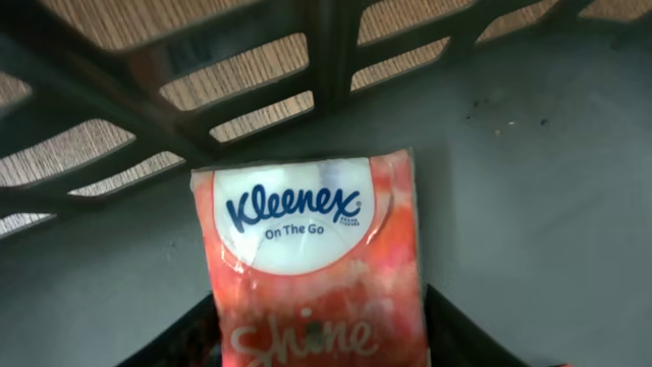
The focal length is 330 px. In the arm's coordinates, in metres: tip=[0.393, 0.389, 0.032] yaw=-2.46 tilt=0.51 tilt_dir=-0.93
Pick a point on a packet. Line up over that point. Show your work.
Packet: at (309, 223)
Going straight down, the gripper lands at: (323, 301)
Offset right in the image ~ -0.004 m
Offset up in the image ~ 0.024 m
Image right, in the arm's axes = (cos(yaw), sin(yaw)) = (cos(-2.46), sin(-2.46)) = (-0.777, -0.630)
Image up, in the arm's axes = (-sin(yaw), cos(yaw)) = (0.630, -0.777)
Move = offset right * image right + offset up * image up = -0.004 * (-0.777, -0.630) + 0.024 * (0.630, -0.777) = (0.018, -0.016) m
New position = tip + move = (0.393, 0.389) + (0.018, -0.016) = (0.411, 0.373) m
Distance to move = sqrt(0.018**2 + (-0.016)**2) = 0.024 m
Lined up before moving (within 0.02 m)? 0.024 >= 0.02, so no
